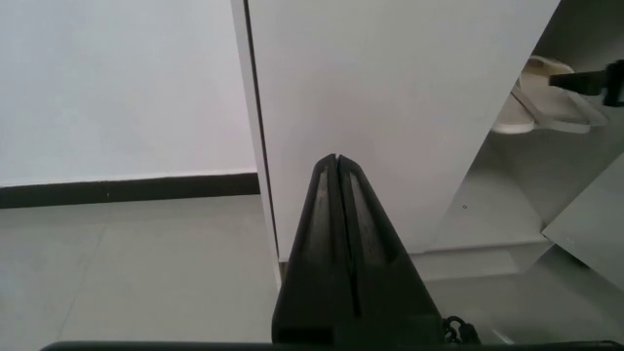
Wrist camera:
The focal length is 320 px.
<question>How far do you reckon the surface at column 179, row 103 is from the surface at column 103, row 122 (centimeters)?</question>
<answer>around 14.0 cm</answer>
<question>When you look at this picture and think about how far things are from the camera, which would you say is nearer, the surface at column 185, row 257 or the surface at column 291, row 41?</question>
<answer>the surface at column 291, row 41</answer>
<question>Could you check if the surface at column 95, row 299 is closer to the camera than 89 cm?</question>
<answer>yes</answer>
